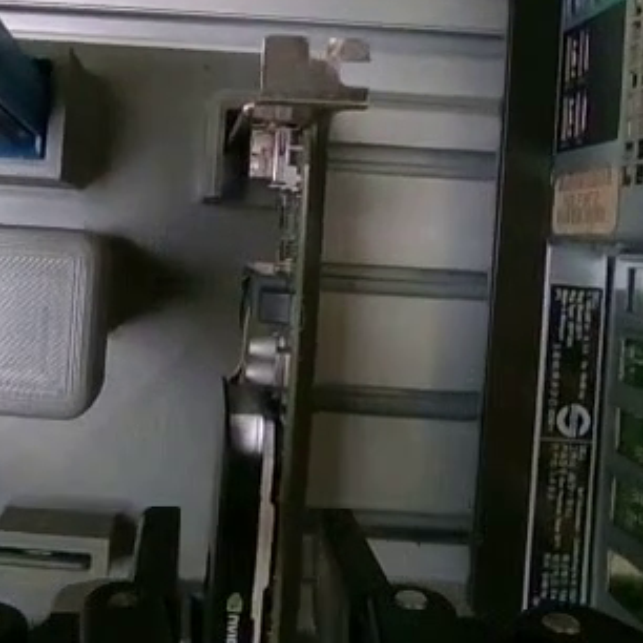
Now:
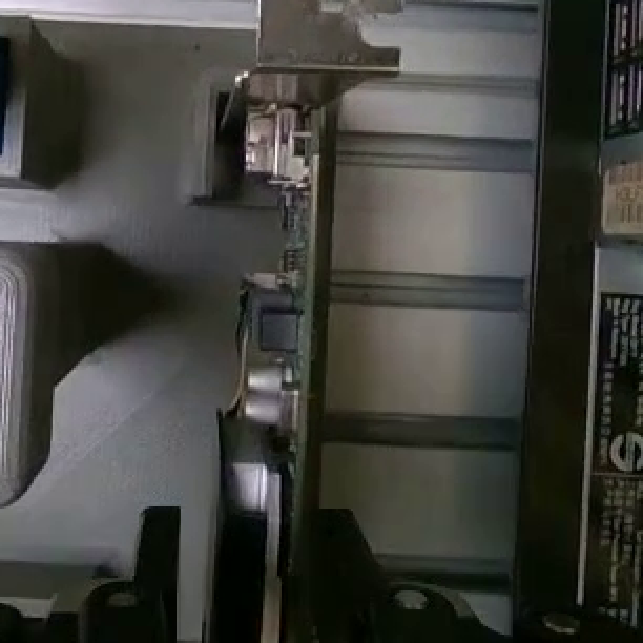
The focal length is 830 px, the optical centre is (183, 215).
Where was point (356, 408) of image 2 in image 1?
[340, 382]
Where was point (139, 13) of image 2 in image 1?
[159, 37]
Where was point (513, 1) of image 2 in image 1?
[483, 30]
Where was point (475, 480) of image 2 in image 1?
[442, 445]
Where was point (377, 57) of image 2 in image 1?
[351, 95]
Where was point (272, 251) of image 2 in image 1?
[270, 242]
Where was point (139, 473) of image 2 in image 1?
[153, 434]
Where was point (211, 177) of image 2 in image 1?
[219, 180]
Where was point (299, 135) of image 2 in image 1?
[293, 148]
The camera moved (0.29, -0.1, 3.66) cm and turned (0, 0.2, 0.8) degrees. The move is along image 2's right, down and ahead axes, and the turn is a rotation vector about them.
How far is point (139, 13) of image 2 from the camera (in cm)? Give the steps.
In image 1: (159, 37)
Lens distortion: small
Corrected for the turn = (159, 37) rotated by (0, -0.2, -0.8) degrees = (154, 37)
Shift in y = 37 - 13 = 24 px
Pixels from centre = 37 - 215 = -178 px
Depth = (focal length * move down - pixels from centre * move ahead) / shift = (830 * (-0.1) - (-178) * 3.66) / 24 = (-83 - (-651.48)) / 24 = 568.48 / 24 = 23.7 cm
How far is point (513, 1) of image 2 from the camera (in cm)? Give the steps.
In image 1: (483, 30)
Lens distortion: small
Corrected for the turn = (483, 30) rotated by (0, -0.2, -0.8) degrees = (477, 26)
Shift in x = 477 - 513 = -36 px
Pixels from centre = 477 - 183 = 294 px
Depth = (focal length * move right - pixels from centre * move ahead) / shift = (830 * 0.29 - 294 * 3.66) / (-36) = (240.7 - 1076.04) / (-36) = -835.34 / (-36) = 23.2 cm
